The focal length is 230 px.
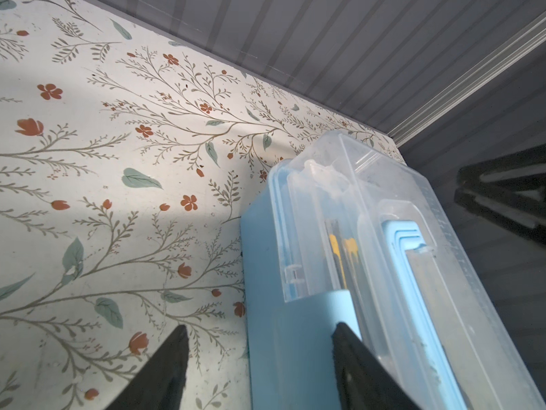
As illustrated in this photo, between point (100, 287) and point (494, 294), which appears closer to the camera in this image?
point (100, 287)

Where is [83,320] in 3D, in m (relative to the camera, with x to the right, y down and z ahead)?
(-0.118, 0.067, 0.136)

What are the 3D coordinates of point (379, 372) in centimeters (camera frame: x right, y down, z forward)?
(3.1, 4.7, 7.0)

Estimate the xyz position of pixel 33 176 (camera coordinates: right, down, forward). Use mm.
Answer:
(-169, -19, 152)

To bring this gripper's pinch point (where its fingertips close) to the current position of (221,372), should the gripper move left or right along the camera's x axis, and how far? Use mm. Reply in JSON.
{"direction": "left", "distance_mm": 32}

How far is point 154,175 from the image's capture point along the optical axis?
0.206 m

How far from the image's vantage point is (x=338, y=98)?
21.65 inches

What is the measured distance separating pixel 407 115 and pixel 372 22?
0.338 m

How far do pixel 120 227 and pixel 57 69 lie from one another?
0.501 feet

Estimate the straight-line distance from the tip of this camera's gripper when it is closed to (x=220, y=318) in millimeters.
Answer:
103

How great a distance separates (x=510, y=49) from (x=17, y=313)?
2.811 feet

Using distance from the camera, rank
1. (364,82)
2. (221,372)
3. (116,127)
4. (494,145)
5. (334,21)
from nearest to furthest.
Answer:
(221,372)
(116,127)
(334,21)
(364,82)
(494,145)

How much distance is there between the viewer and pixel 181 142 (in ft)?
0.785

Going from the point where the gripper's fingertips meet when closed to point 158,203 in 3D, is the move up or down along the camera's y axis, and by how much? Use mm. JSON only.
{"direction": "up", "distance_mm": 52}

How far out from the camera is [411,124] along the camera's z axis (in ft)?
2.251

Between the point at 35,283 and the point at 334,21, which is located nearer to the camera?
the point at 35,283

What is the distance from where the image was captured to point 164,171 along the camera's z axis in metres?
0.213

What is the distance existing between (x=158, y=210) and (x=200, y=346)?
10.7 centimetres

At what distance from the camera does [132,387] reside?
0.061m

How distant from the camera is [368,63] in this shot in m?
0.485

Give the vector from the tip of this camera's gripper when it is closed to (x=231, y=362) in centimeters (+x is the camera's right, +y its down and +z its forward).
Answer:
(-2.6, 6.2, 8.0)

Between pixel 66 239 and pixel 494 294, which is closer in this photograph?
pixel 66 239

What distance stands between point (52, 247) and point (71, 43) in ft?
0.652

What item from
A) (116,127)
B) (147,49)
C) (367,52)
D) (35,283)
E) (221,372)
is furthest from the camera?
(367,52)

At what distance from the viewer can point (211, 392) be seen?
0.158 m

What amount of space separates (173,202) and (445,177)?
697 millimetres

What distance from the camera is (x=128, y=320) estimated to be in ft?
0.487
